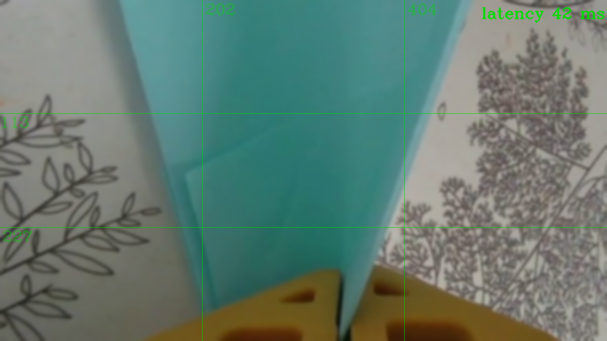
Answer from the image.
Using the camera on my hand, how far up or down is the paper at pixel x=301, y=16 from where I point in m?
up: 0.045 m

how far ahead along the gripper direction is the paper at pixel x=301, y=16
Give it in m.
0.019 m

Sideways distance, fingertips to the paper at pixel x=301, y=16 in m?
left: 0.008 m

